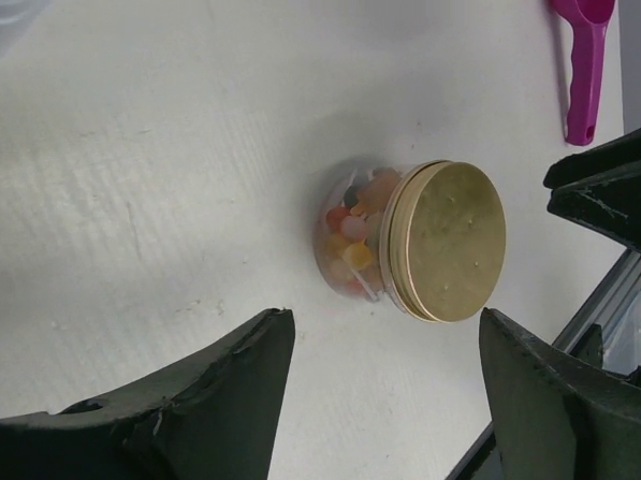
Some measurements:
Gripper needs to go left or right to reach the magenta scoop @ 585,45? right
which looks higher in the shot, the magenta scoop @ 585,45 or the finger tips the magenta scoop @ 585,45
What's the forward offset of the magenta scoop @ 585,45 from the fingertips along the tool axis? approximately 34.4 centimetres
